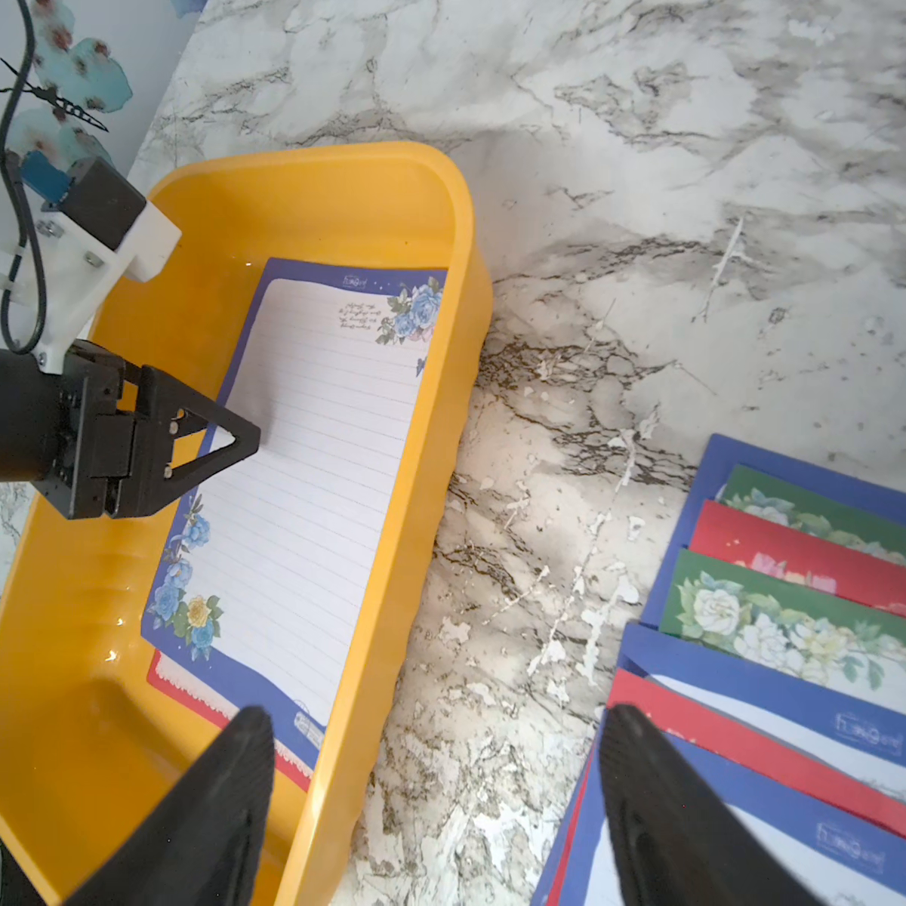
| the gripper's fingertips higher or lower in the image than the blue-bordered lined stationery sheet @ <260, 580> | Lower. |
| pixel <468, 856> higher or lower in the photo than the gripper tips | Lower. |
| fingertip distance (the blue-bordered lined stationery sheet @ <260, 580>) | 218 mm. |
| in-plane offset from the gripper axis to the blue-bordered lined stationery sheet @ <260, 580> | 95 mm left, then 105 mm down. |
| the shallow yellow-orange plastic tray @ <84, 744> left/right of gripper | Left. |
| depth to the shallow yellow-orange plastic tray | 305 mm. |
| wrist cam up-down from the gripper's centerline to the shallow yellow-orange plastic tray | 196 mm down. |
